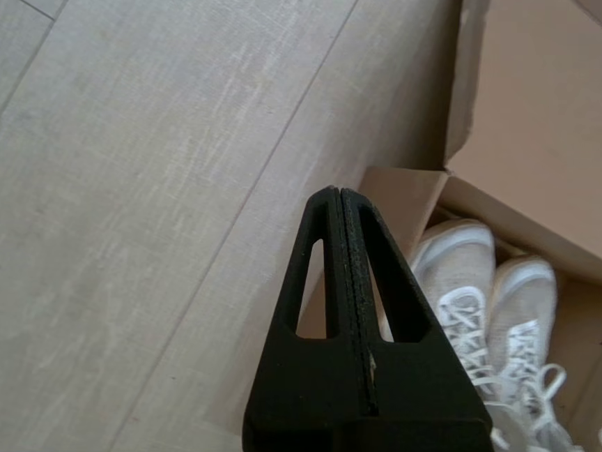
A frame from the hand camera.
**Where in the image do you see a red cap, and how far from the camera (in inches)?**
I'd need a view that shows the red cap, and this one doesn't.

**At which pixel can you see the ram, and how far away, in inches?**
I can't spot any ram.

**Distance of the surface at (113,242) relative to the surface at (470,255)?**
12.0 inches.

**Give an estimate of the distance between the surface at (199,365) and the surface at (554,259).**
14.2 inches.

